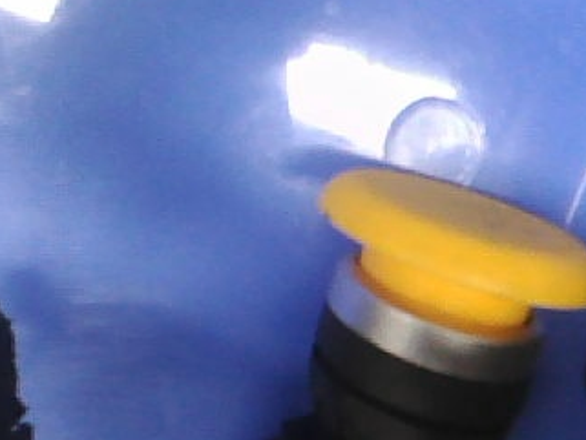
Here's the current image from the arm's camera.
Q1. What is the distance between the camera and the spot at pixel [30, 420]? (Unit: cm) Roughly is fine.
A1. 14 centimeters

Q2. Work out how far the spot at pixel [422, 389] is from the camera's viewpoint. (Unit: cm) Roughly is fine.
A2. 12 centimeters

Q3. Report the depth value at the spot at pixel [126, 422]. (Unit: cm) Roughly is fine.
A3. 14 centimeters

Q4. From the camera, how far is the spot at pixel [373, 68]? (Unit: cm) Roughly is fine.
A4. 14 centimeters

